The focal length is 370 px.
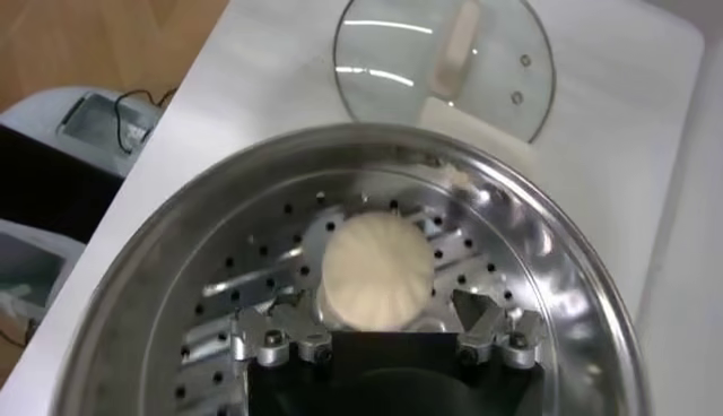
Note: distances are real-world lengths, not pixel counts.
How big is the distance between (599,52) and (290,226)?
0.487m

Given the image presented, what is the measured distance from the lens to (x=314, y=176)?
0.269 m

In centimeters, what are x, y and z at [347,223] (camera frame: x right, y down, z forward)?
(-1.2, 0.9, 24.5)

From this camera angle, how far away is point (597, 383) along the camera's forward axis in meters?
0.209

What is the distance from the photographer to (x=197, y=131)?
16.80 inches

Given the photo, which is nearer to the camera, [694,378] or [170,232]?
[170,232]

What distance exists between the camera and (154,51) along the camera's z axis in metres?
1.139

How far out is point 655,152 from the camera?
475mm

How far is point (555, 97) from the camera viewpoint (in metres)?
0.473

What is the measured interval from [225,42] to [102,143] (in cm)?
73.6

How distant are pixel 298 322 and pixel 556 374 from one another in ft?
0.578

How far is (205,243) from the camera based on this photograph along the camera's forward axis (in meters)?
0.253

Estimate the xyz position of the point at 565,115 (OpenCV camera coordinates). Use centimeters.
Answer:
(25.5, -12.0, 47.0)

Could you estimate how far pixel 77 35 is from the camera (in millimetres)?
1131

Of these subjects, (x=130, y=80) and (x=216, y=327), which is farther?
(x=130, y=80)

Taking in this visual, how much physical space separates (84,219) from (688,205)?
1.090m

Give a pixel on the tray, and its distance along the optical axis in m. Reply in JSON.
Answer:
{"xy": [227, 305], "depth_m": 0.253}
